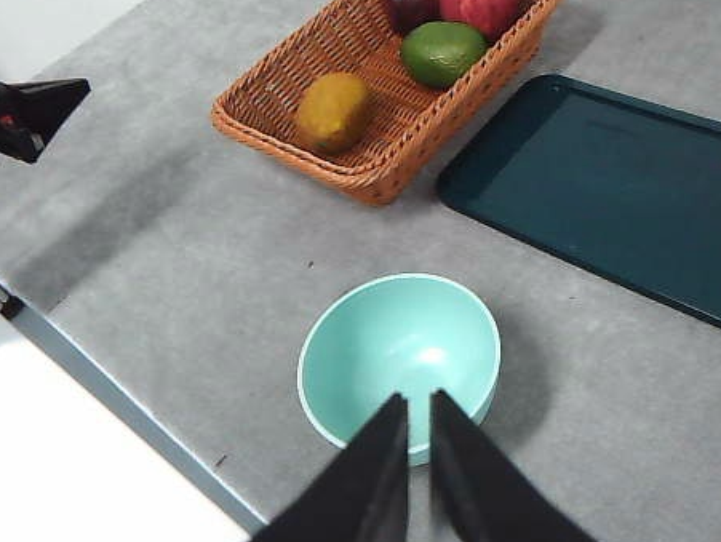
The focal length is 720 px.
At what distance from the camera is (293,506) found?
0.09m

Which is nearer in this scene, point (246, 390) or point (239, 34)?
point (246, 390)

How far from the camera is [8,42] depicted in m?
1.45

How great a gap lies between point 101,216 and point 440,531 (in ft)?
1.96

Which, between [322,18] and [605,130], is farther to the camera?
[322,18]

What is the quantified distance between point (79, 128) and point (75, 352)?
28.1 centimetres

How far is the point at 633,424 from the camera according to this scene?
408 millimetres

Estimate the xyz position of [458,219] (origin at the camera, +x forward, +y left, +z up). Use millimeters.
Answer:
(539, -74, 39)

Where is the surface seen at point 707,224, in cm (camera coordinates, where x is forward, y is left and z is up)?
(47.0, -23.3, 3.1)

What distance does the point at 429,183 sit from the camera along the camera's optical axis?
571mm

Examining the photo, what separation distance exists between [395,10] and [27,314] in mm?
401

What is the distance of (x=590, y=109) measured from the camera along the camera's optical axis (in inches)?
22.31

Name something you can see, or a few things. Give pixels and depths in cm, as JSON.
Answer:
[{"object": "mint-green bowl", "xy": [398, 362], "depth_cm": 46.6}, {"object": "dark teal tray", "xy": [657, 197], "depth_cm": 49.5}]

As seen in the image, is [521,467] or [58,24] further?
[58,24]

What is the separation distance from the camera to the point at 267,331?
524mm

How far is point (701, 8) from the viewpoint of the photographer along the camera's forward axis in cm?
61.0

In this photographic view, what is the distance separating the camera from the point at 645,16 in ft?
2.05

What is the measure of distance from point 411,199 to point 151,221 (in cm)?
22.9
